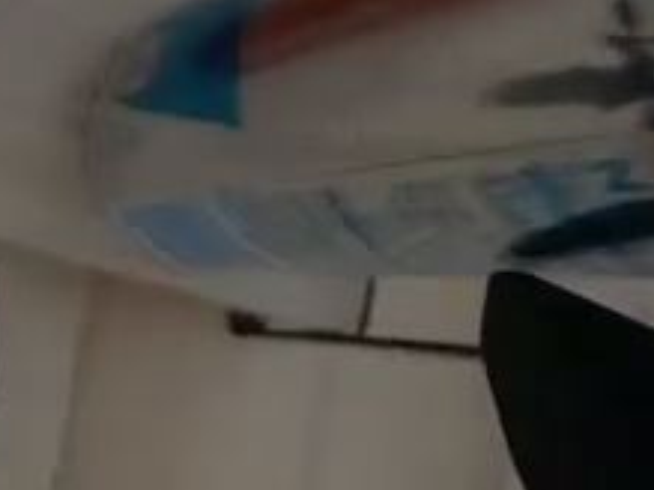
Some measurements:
Given point (440,270) and point (204,336), the farther one from the lens is point (204,336).
Going straight from point (371,303) to point (479,141) covers 17.5 cm.
The depth at point (79,318) is 22.7 cm.
The distance from the camera to point (479,141) is 10.3 cm.
Measured from the camera, point (371,303) is 27.6 cm away.
